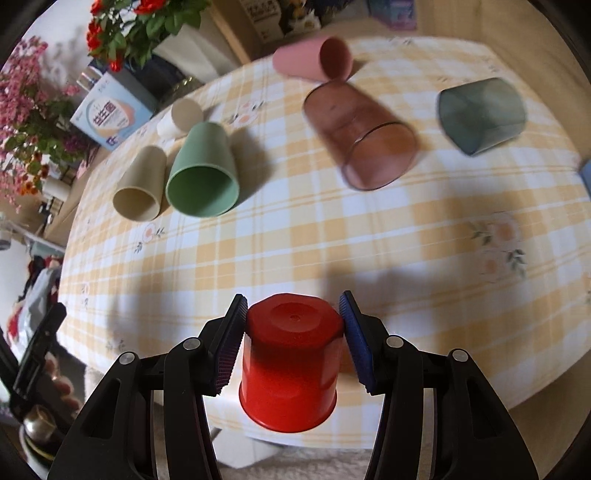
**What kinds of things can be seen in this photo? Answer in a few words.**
Cups, tablecloth, flowers, tissue-style box, black gripper

**How far into the scene is the spot at [233, 403], counting from the camera? Tell me briefly.**
16.4 centimetres or so.

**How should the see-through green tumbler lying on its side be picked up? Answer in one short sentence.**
Grip it gently around its sides, since it may roll or be breakable.

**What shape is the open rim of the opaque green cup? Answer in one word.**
Round

**Let me know whether the spot at [158, 185] is farther from the camera than 10 centimetres.**
yes

**Which is the more faraway one, the spot at [261, 176] or the red cup seen at [292, 362]? Answer in a sentence.**
The spot at [261, 176] is further.

